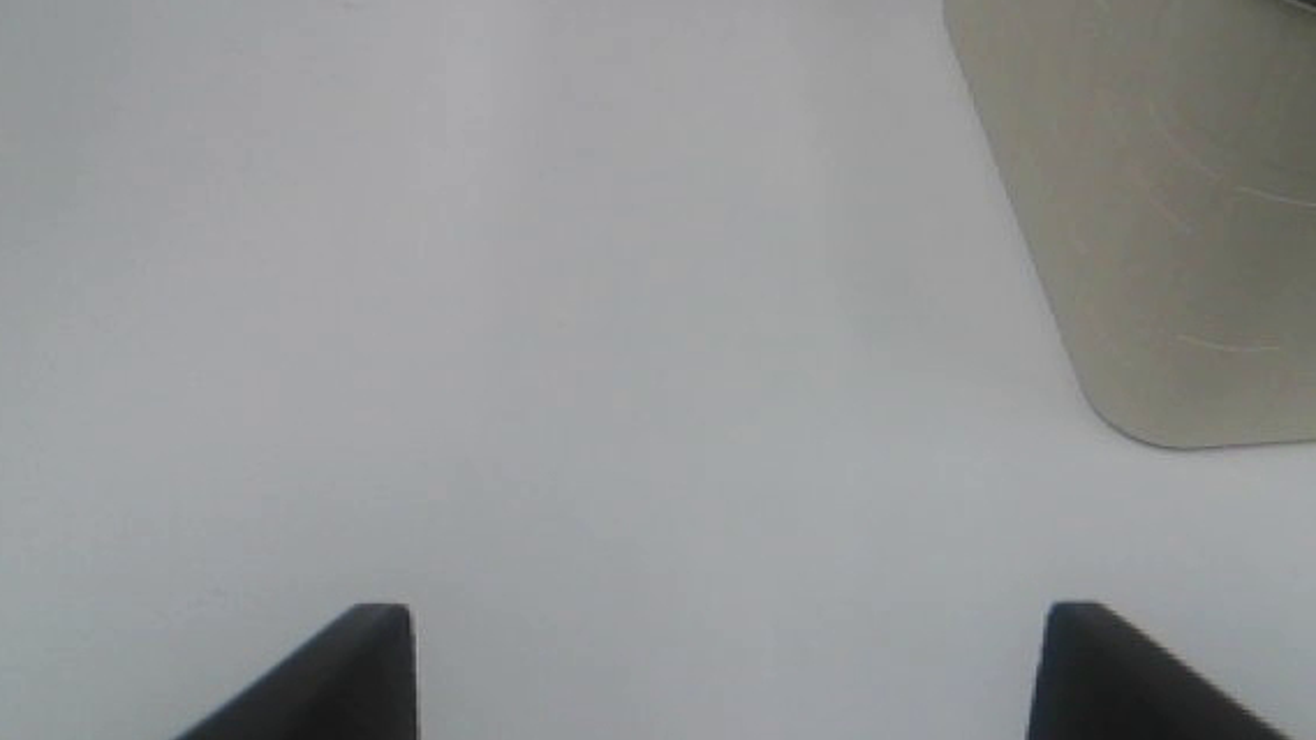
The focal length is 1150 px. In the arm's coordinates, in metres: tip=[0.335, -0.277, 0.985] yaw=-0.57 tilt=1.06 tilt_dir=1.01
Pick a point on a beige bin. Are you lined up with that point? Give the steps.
Beige bin: pixel (1215, 56)
Spot straight below the gripper: below the picture
Gap right in the picture ≈ 0.133 m
Gap up in the picture ≈ 0.210 m
Picture right, in the arm's axes = (cos(yaw), sin(yaw)) = (cos(-0.57), sin(-0.57)) = (0.842, -0.540)
Picture up, in the arm's axes = (-sin(yaw), cos(yaw)) = (0.540, 0.842)
Move = gap right × picture right + gap up × picture up = 0.133 × (0.842, -0.540) + 0.210 × (0.540, 0.842) = (0.225, 0.105) m
Goal = tip + move = (0.335, -0.277) + (0.225, 0.105) = (0.560, -0.172) m
Length of the move = √(0.225² + 0.105²) = 0.248 m
Lined up (within 0.02 m)? 0.248 ≥ 0.02, so no
